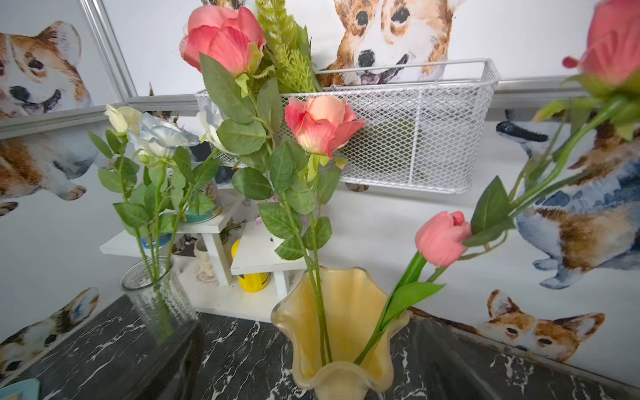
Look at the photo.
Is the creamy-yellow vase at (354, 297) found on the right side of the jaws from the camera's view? yes
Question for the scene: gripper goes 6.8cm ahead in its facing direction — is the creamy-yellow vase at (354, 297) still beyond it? yes
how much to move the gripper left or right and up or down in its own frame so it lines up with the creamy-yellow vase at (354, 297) 5.8cm to the right, then 15.8cm down
